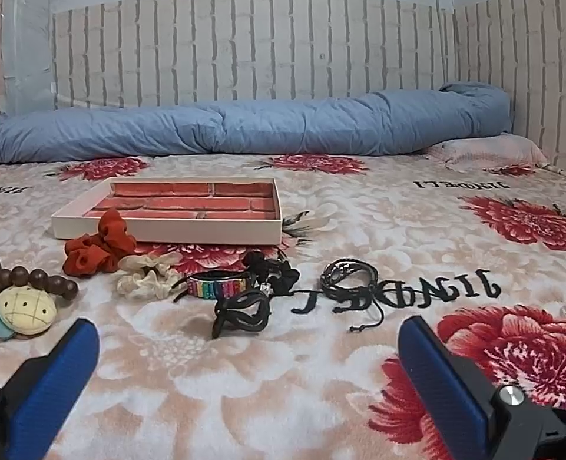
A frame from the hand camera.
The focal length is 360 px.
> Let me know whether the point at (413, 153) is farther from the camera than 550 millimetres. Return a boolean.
true
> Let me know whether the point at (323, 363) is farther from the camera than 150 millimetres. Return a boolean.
true
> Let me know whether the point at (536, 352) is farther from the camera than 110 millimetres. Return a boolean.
true
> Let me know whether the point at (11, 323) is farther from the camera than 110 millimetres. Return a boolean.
true
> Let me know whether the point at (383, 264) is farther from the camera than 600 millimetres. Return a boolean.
false
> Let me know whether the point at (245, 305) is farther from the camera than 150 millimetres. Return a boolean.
true
